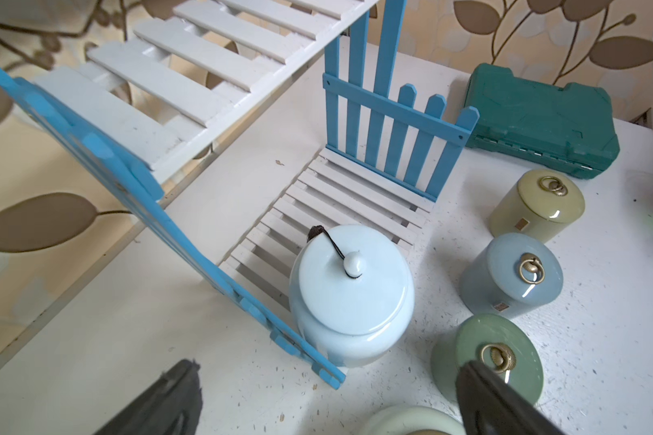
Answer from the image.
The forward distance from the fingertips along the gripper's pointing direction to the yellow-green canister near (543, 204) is 0.247 m.
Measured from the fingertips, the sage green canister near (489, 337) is 0.225 m away.
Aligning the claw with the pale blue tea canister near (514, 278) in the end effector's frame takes 0.194 m right and 0.093 m down.
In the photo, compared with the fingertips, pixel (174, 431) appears lower.
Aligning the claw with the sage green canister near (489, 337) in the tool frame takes 0.149 m right and 0.119 m down.
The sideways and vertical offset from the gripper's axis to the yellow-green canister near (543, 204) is 0.265 m right and 0.047 m down.
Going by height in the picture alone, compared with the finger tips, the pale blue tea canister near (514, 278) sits higher.
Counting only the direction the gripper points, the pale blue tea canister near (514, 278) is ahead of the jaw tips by 0.168 m.
